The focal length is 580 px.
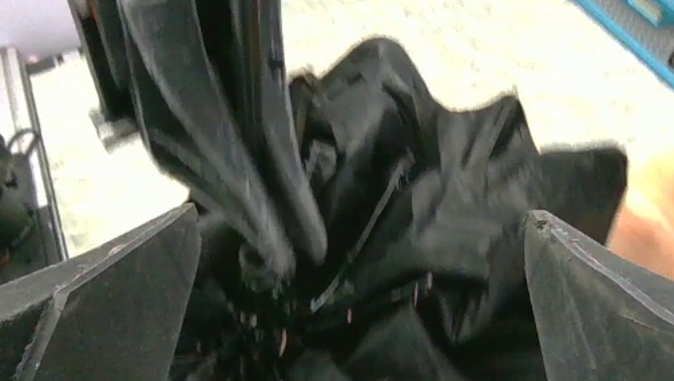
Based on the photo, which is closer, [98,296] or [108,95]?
[98,296]

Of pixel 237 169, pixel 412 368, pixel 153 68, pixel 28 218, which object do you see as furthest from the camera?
pixel 28 218

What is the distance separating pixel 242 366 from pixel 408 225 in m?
0.14

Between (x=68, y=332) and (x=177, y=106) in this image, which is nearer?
(x=68, y=332)

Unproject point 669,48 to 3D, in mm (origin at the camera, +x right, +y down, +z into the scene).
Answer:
(188, -80, 308)

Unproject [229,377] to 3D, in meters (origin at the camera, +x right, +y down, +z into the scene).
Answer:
(-0.067, 0.118, 0.382)

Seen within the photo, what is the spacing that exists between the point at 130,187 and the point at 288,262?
0.47 meters

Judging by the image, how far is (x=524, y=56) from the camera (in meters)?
0.73

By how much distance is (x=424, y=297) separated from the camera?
0.38 meters

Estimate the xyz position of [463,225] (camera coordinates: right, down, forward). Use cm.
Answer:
(8.3, 2.2, 37.8)

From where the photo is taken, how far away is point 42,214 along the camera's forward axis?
638mm

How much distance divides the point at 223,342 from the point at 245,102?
221mm

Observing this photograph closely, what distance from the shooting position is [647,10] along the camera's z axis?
31.1 cm

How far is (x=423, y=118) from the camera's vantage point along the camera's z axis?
0.40 metres

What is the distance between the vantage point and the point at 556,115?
2.198 ft

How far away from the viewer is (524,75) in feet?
2.32

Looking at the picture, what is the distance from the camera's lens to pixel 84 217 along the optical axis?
2.109 ft

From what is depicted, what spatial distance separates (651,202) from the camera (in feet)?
1.91

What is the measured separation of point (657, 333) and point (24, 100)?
0.80 meters

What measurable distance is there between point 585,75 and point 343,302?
1.608 feet

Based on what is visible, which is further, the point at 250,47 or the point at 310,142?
the point at 310,142

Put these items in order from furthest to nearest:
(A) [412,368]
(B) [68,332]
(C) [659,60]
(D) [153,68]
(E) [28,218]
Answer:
(E) [28,218], (A) [412,368], (C) [659,60], (D) [153,68], (B) [68,332]

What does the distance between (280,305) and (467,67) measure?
1.490 feet
